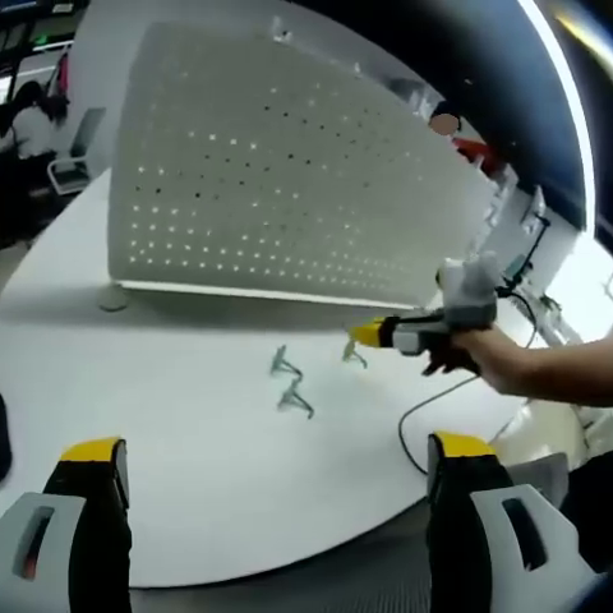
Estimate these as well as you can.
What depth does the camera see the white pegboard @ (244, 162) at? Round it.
12in

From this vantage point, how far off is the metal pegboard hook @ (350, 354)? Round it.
16in

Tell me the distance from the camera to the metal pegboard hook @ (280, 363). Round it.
14in

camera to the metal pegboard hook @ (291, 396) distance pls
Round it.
13in

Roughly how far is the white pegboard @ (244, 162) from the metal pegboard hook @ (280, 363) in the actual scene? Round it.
10in

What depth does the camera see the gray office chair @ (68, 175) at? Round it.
52in

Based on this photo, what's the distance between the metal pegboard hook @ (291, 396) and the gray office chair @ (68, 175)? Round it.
83in

